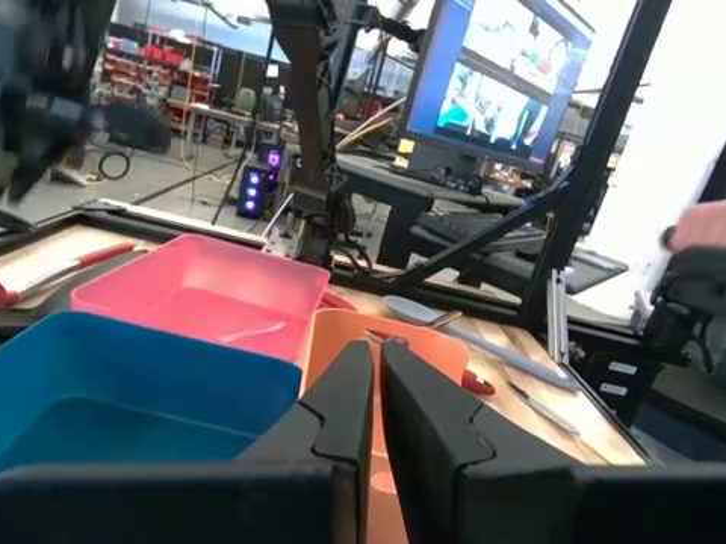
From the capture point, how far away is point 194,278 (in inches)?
24.42

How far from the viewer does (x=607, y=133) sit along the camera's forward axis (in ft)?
2.305

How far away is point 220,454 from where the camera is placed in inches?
14.10

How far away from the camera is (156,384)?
368 millimetres

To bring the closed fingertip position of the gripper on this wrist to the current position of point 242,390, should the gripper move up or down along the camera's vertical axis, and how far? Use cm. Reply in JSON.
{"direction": "down", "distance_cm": 7.2}

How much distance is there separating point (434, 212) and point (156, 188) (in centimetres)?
280.3

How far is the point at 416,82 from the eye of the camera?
0.896 meters

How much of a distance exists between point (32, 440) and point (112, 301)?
0.166 meters

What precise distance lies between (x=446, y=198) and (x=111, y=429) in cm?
68.2

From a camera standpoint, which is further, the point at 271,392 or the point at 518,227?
the point at 518,227

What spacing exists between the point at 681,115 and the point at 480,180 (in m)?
2.680

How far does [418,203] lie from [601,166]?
28.3cm

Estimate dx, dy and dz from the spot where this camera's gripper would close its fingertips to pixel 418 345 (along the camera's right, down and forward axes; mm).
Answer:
(47, 48, 345)

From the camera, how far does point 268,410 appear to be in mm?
380

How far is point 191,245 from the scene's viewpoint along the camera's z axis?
1.971 feet

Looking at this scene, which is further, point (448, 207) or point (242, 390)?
point (448, 207)

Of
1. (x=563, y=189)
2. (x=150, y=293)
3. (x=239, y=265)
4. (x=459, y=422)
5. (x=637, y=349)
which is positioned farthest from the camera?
(x=637, y=349)

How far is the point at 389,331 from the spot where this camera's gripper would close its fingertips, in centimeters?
34.5

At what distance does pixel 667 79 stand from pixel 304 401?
3.624 metres

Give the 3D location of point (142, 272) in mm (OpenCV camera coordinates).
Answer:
(-230, 1, 496)

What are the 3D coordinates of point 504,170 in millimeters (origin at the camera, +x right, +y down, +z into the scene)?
(321, -233, 1145)

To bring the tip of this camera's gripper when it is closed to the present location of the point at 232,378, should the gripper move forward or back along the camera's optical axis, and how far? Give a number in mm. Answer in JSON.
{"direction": "forward", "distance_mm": 260}

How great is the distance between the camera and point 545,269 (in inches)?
30.92

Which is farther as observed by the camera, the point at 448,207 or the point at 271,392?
the point at 448,207

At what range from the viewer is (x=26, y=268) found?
1.773 feet

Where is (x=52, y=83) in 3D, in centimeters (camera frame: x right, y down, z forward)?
(-21.4, -12.9, 32.2)

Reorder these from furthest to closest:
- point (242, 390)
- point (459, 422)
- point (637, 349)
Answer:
point (637, 349), point (242, 390), point (459, 422)
